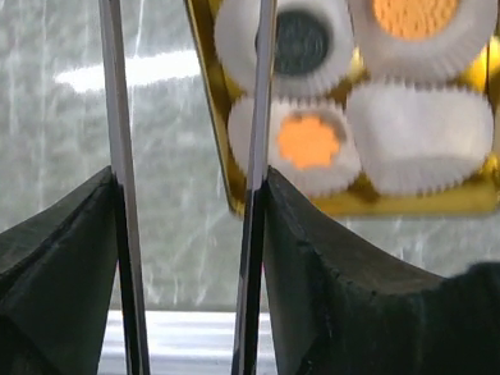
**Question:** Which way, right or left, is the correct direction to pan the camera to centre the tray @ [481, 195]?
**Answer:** right

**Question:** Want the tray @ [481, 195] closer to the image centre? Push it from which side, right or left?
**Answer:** right

